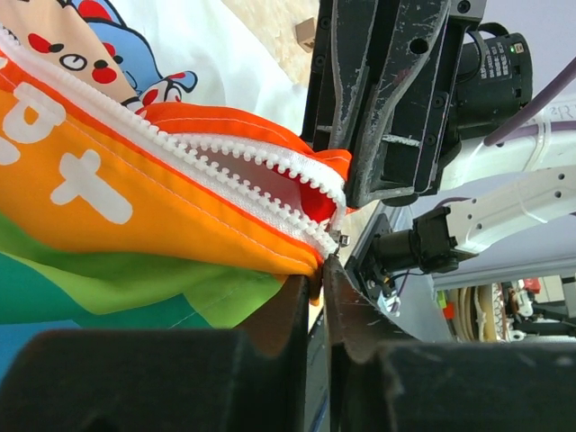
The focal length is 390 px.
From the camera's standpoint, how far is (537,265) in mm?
829

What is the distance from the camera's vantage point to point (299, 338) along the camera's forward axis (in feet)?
0.28

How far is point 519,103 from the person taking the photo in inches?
9.35

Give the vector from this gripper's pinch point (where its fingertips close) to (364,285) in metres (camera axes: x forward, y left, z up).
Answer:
(0.391, -0.095, -0.079)

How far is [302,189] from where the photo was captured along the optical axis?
0.13 m

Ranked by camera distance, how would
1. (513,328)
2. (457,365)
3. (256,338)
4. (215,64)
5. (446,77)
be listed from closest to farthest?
(457,365)
(256,338)
(446,77)
(215,64)
(513,328)

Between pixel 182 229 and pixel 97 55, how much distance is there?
15.4 centimetres

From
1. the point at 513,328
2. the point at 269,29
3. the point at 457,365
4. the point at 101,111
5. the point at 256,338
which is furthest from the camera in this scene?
the point at 513,328

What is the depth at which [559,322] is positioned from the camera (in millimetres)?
1324

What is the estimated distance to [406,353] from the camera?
3.3 centimetres

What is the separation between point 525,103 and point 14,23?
0.29 meters

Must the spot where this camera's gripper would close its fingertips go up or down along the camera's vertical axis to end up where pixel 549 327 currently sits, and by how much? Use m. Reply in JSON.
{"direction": "down", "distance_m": 0.392}

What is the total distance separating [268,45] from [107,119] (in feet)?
1.32

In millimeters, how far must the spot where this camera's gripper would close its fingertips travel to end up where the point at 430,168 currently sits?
81

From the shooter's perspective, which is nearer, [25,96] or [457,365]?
[457,365]

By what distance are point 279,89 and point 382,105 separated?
30.5 cm

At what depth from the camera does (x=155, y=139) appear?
11.5cm

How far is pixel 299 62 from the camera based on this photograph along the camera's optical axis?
54.1cm

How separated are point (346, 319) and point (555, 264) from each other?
0.93 m

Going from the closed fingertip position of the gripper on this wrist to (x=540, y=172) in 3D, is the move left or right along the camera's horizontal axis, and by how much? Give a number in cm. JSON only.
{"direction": "right", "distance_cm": 26.7}

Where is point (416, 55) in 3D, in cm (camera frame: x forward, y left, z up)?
(15.2, -5.2, 6.5)

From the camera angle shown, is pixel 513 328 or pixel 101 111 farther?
pixel 513 328

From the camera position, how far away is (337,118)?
0.14 metres

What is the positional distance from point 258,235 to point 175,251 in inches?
1.04

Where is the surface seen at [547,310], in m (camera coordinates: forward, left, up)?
(1.380, -0.978, -0.358)

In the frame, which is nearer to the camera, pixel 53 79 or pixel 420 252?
pixel 53 79

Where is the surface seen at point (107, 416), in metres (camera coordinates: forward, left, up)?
(0.031, 0.014, -0.016)
